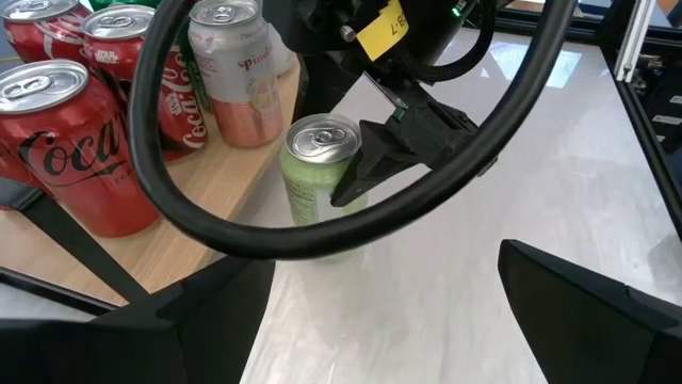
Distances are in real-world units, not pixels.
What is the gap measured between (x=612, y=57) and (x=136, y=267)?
2.422ft

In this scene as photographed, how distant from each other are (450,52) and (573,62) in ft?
0.674

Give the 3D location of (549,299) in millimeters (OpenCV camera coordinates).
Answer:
(49, 25, 81)

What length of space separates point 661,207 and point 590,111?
172 millimetres

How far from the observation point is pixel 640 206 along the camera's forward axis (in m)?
0.368

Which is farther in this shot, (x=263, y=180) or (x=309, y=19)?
(x=263, y=180)

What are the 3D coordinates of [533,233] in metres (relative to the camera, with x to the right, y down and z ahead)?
(0.189, 0.038, 0.342)

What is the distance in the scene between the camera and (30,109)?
19.3 centimetres

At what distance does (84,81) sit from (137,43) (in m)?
0.063

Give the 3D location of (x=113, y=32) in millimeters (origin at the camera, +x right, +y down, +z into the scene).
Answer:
(-170, -120, 252)

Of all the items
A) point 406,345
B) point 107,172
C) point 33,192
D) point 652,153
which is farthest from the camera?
point 652,153

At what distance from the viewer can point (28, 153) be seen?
0.664 ft

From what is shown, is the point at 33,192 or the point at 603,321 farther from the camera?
the point at 33,192

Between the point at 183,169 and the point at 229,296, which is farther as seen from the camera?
the point at 183,169

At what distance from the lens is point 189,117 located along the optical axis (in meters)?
0.314

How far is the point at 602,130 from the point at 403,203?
50.7 centimetres

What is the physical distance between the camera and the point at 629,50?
53.5 cm

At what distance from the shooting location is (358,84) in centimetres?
50.3

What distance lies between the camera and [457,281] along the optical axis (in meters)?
0.304

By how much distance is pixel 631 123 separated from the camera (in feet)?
1.523

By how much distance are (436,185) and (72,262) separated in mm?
282

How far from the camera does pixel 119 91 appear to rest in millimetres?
266

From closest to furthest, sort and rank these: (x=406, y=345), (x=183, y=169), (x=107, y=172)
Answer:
(x=107, y=172)
(x=406, y=345)
(x=183, y=169)
